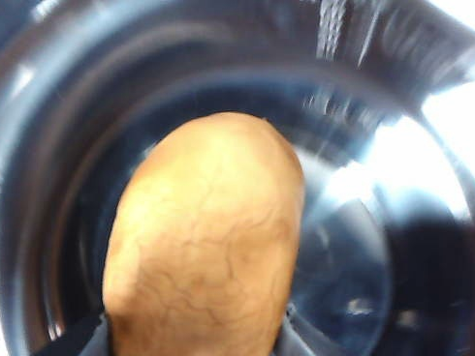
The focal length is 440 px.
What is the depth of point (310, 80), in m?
0.185
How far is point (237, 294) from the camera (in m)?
0.108
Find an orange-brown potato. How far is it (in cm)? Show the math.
Position in the image: (205, 262)
Edge pixels: (109, 245), (291, 281)
Size in the image = sqrt((291 - 109)**2 + (281 - 245)**2) = 186 px
Actual size ~ 5.0 cm
Depth = focal length * actual size / size in the image = 440 * 5.0 / 186 = 11.8 cm
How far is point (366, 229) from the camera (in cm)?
19.9
